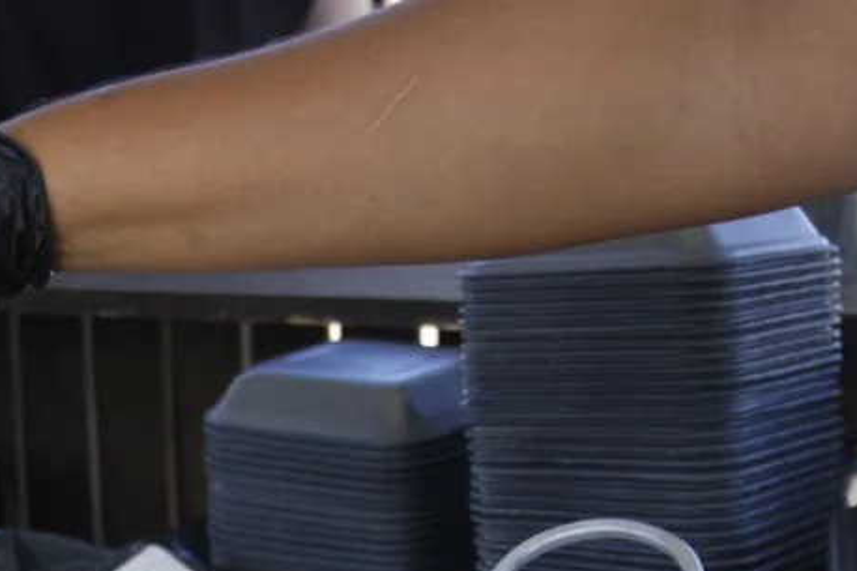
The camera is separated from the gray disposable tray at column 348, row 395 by 1.6 m.
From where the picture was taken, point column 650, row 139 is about 1.2 m away.
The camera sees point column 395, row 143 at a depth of 1.2 m.
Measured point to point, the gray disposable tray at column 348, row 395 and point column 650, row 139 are 0.4 m apart.
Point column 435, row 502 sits 1.6 m from the camera.
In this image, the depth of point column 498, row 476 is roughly 1.5 m.
